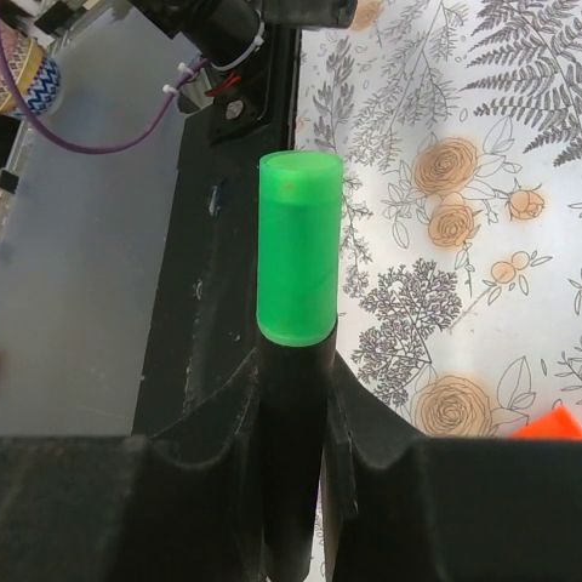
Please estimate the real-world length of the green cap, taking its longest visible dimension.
3.6 centimetres
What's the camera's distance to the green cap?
7.8 centimetres
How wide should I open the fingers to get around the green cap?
1.5 centimetres
